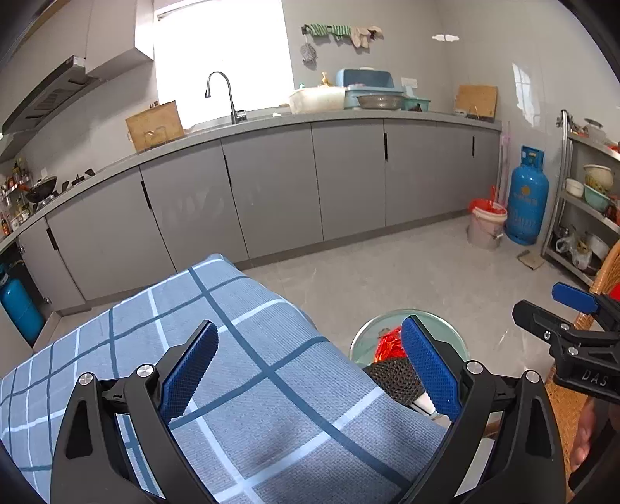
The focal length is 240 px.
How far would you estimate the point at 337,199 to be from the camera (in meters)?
1.269

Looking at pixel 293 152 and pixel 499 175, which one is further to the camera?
pixel 499 175

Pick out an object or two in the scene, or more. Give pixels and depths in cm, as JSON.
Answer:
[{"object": "bin", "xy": [438, 322], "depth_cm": 39.9}]

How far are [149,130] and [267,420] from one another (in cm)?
161.3

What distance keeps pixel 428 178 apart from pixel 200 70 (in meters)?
1.711

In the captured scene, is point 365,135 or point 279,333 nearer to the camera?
point 279,333

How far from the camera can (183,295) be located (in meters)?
0.406

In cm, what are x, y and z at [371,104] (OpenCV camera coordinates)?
(36.2, -84.6, 112.2)

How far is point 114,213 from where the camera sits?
0.939m

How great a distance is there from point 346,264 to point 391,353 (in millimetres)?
875

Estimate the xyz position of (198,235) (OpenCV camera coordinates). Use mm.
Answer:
(-564, -100, 1150)

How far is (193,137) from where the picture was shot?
2.963 ft

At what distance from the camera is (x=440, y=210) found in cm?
150.4

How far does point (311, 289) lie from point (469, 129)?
154.7cm

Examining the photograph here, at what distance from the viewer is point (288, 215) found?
4.067 ft

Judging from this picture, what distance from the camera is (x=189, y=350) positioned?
81mm

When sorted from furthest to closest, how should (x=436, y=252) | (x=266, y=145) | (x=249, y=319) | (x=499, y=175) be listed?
1. (x=499, y=175)
2. (x=436, y=252)
3. (x=266, y=145)
4. (x=249, y=319)

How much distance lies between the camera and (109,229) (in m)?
0.965
